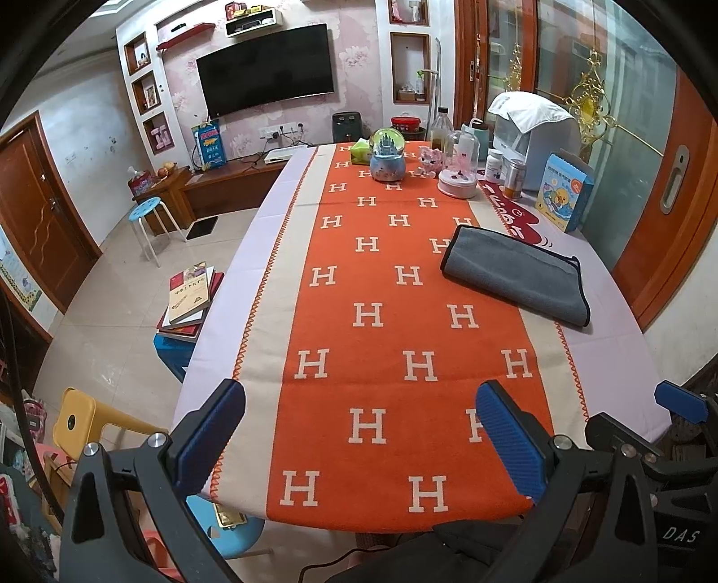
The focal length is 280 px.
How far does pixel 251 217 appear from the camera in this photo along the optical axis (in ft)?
6.763

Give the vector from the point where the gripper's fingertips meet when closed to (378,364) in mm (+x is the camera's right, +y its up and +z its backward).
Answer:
(30, -49, -241)

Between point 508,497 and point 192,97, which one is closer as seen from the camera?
point 508,497

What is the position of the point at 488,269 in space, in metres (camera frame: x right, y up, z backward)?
(0.233, 0.061, -0.447)

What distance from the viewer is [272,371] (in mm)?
374

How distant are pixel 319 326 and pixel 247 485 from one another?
0.257m

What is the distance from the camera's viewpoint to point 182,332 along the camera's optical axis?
698 millimetres

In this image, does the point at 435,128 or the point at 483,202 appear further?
the point at 435,128

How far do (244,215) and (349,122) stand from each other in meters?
1.138

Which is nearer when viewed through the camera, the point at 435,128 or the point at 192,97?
the point at 435,128

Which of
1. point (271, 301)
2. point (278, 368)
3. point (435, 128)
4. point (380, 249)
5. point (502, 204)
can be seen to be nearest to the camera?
point (278, 368)

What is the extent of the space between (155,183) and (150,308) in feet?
4.118

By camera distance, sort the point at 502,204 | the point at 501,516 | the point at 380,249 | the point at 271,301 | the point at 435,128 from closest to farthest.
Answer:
1. the point at 501,516
2. the point at 271,301
3. the point at 380,249
4. the point at 502,204
5. the point at 435,128

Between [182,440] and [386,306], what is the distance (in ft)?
1.264

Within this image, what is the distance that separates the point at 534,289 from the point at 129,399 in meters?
1.851

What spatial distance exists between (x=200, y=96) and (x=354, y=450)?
273.9 cm

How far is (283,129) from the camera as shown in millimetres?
1968

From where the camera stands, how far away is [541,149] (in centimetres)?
54.8

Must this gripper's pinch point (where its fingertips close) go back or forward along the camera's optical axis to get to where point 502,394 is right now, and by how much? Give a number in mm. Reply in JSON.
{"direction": "back", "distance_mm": 38}

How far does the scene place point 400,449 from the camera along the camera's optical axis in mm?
295

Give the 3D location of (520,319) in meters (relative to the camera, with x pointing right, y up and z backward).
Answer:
(0.269, -0.025, -0.398)

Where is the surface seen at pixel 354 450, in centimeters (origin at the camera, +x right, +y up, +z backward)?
(-0.3, -17.6, -29.8)

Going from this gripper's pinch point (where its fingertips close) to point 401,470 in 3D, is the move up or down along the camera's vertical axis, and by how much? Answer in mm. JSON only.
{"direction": "down", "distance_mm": 160}

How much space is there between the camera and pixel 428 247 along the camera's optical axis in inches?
20.61

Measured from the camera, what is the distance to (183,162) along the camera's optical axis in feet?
6.579

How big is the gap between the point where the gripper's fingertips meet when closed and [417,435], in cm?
22.6

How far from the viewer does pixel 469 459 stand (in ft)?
0.902
